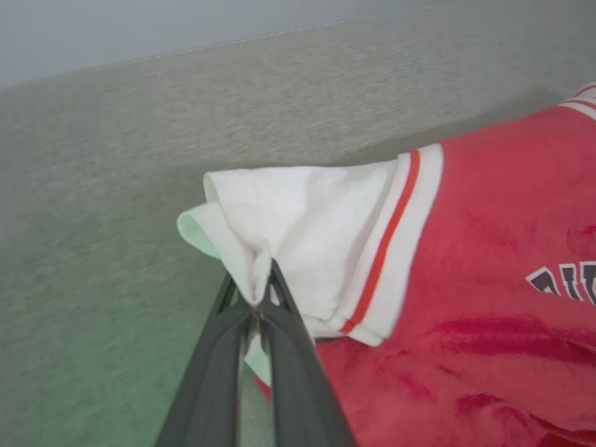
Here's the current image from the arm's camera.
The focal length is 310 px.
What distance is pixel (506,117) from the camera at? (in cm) Estimated at 24.1 centimetres.
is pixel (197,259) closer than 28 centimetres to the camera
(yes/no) yes
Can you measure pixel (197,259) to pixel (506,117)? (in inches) About 9.6 inches apart.
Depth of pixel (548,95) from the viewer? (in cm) The depth is 25.4 centimetres.
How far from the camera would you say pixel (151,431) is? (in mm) 123 millimetres, roughly.
